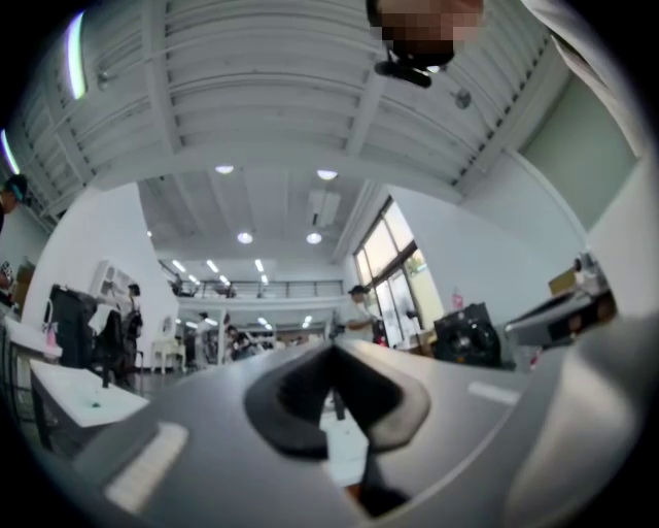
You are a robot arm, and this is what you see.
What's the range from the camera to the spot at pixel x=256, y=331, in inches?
232.7 inches.

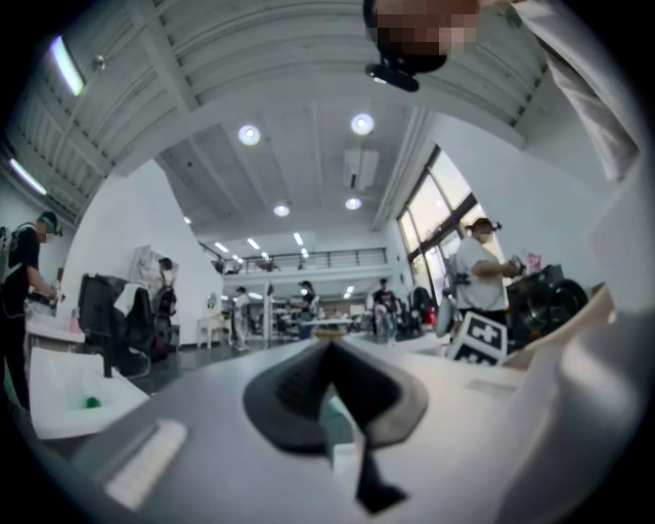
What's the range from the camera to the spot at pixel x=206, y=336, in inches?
123.4 inches.

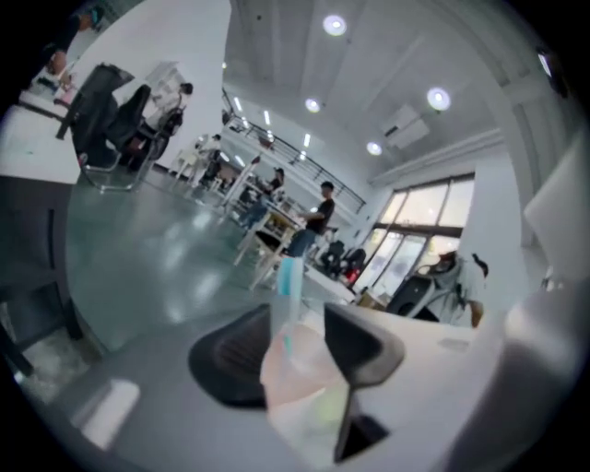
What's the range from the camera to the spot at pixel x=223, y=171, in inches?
253.6 inches.

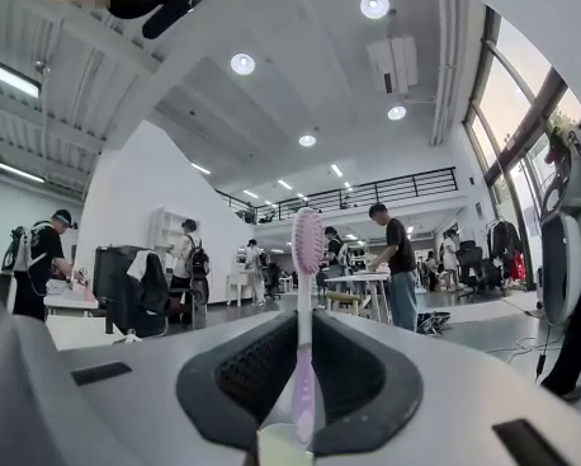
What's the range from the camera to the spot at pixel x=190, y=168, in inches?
153.1 inches.

